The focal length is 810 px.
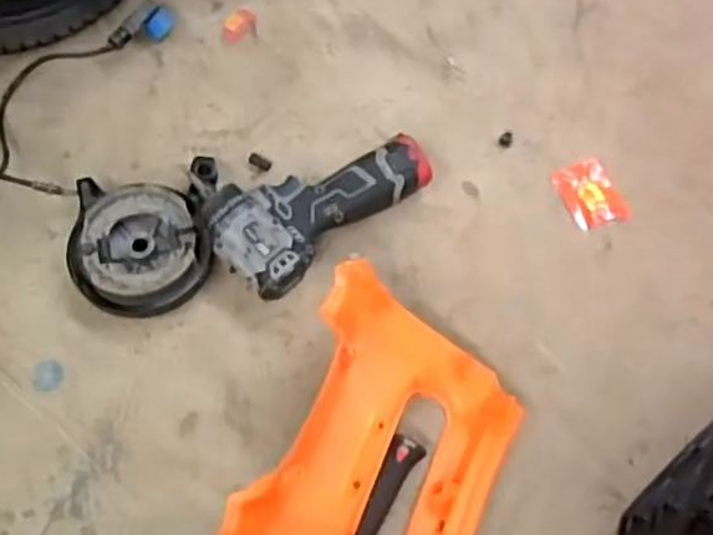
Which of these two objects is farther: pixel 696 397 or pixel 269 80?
pixel 269 80

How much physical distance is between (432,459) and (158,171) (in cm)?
37.0

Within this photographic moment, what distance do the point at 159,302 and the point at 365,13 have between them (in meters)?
0.382

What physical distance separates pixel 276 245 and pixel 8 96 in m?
0.335

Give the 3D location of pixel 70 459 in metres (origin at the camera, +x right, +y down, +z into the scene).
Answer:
(-0.232, 0.156, 0.651)

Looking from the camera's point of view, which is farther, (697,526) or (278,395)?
(278,395)

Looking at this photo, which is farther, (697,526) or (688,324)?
(688,324)

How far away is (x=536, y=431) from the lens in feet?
2.158

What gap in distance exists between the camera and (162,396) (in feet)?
2.222

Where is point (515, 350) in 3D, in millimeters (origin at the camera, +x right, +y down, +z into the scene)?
(136, 71, 692)

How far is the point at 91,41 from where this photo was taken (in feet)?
2.669

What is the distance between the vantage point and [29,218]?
28.78 inches

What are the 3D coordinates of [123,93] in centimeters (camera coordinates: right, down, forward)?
(-23.1, -17.2, 80.0)

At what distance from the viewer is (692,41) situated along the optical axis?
851mm

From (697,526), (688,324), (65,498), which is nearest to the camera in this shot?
(697,526)

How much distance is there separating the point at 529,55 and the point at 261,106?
27.8cm

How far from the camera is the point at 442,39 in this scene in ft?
2.718

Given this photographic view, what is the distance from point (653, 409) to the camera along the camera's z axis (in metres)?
0.676

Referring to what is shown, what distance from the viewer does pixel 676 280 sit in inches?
28.74

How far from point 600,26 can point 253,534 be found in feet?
2.040

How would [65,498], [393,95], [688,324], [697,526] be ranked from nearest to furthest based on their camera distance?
[697,526], [65,498], [688,324], [393,95]

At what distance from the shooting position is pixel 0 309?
0.701 metres

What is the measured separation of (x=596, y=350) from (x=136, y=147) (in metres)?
0.465
